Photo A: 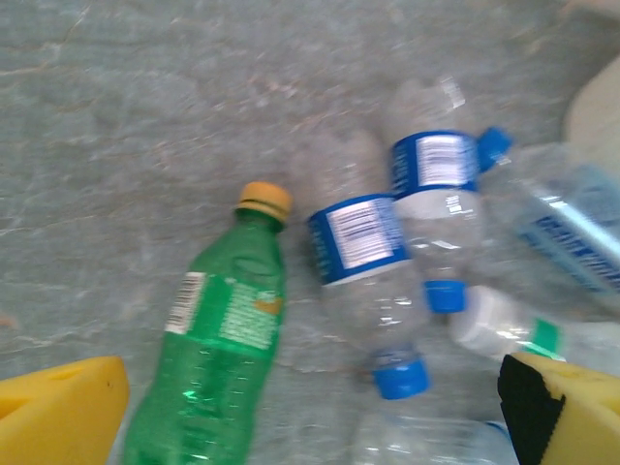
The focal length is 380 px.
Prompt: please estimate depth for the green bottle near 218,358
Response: 0.178 m

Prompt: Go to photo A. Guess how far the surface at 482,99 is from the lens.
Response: 0.331 m

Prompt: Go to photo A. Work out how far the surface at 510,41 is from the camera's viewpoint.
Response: 0.362 m

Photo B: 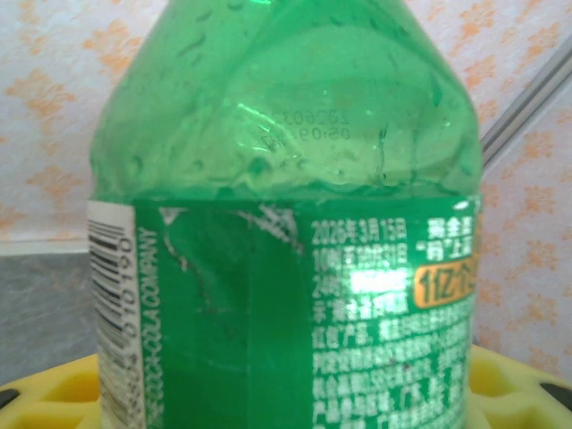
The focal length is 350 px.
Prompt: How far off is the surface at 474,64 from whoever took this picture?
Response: 0.513 m

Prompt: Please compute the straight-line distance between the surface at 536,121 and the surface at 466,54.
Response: 0.210 m

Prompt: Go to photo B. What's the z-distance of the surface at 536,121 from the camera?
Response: 0.594 m

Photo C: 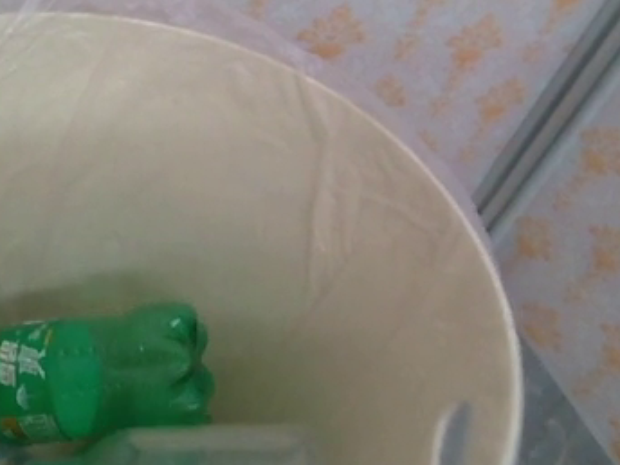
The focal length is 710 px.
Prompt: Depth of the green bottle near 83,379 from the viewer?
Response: 0.343 m

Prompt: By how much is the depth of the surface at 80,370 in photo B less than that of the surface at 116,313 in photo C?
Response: 0.363 m

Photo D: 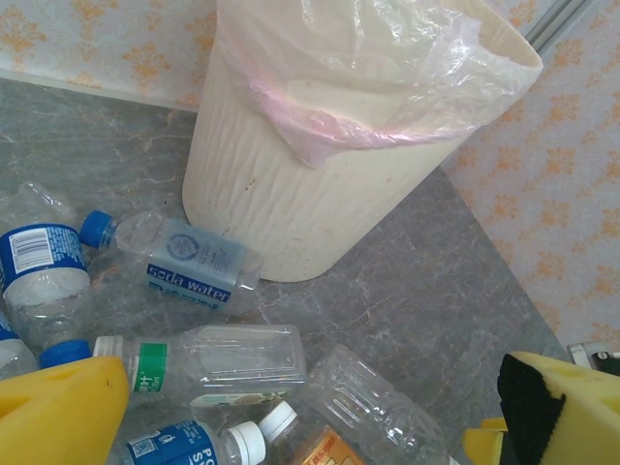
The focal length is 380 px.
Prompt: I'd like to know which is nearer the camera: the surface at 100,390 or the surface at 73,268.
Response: The surface at 100,390

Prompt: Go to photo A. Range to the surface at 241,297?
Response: 0.185 m

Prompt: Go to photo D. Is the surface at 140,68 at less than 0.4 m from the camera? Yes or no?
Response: No

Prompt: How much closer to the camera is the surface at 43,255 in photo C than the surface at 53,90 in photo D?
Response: 0.072 m

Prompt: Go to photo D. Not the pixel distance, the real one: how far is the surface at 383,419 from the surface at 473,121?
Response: 0.256 m

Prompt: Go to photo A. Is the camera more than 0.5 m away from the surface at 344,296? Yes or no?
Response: No

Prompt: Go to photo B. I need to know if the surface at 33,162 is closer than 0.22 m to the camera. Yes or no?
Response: No

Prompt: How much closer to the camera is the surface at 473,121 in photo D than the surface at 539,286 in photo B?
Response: 0.332 m

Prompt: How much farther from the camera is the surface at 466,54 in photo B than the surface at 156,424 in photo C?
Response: 0.148 m

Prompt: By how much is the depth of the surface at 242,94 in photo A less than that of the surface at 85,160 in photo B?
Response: 0.148 m

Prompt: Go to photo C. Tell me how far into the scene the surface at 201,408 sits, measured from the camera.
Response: 0.358 m

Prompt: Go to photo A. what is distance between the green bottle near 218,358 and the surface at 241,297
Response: 0.030 m

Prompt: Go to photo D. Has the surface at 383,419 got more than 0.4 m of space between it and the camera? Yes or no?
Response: No

